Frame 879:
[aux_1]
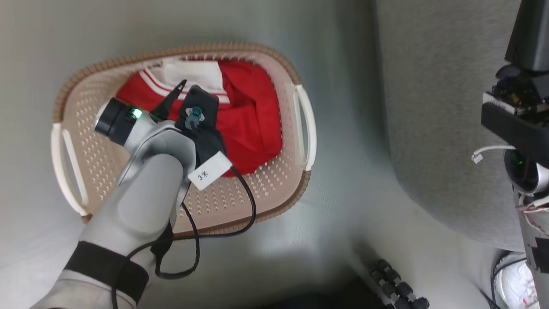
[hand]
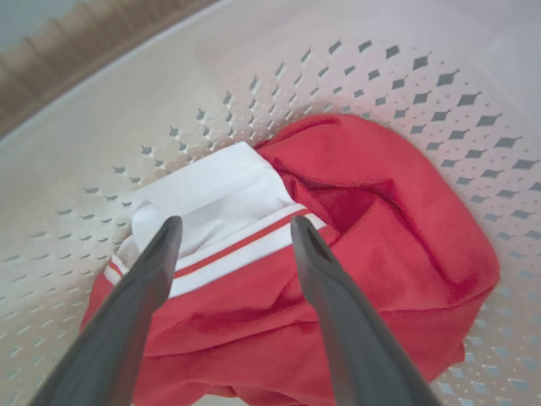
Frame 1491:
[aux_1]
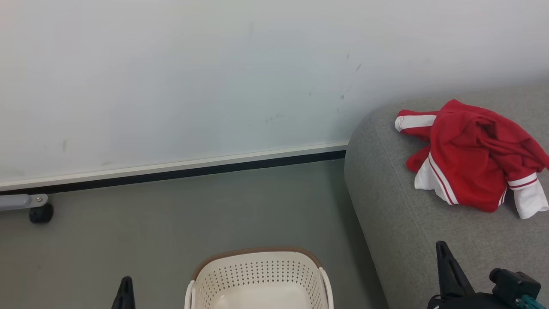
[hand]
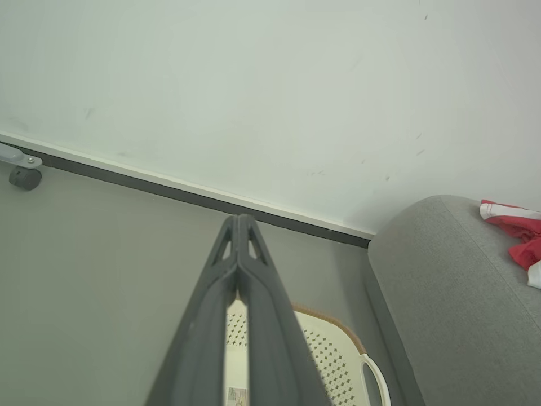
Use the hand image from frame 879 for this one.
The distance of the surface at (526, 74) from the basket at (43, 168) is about 17.3 centimetres.
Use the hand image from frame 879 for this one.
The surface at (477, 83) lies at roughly 12.0 centimetres from the camera.
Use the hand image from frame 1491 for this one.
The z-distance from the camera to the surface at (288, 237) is 85.3 centimetres.
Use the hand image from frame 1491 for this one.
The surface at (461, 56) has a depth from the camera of 60.2 centimetres.
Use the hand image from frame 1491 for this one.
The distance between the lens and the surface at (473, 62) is 61.1 centimetres.
